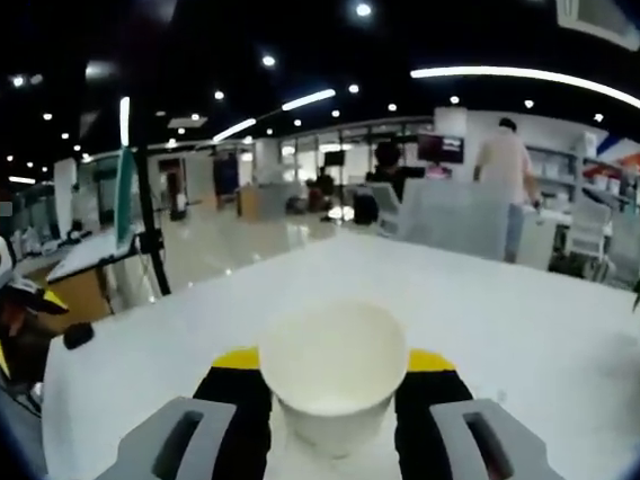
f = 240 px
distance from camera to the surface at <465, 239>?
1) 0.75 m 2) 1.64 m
1
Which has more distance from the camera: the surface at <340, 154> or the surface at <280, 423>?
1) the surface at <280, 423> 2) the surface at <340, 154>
2
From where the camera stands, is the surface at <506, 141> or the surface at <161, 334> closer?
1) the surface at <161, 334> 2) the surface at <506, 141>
1
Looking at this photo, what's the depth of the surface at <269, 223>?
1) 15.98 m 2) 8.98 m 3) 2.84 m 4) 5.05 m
4
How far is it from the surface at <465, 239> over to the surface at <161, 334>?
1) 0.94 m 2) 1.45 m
1
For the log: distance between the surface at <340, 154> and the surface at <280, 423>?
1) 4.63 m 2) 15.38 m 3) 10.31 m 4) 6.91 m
1
